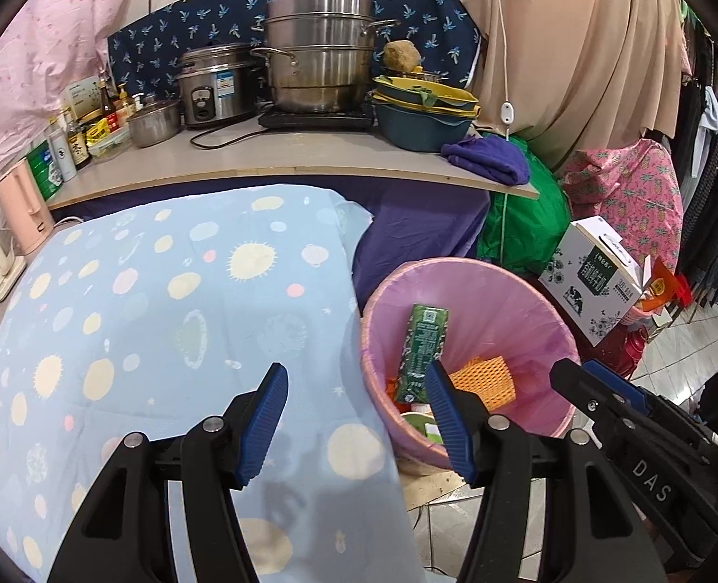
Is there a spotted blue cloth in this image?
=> Yes
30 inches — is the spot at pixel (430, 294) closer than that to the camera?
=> Yes
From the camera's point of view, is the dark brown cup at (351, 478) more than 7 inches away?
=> I'd need a view that shows the dark brown cup, and this one doesn't.
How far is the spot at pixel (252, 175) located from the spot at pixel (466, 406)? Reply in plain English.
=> Straight-line distance, the spot at pixel (252, 175) to the spot at pixel (466, 406): 20.6 inches.
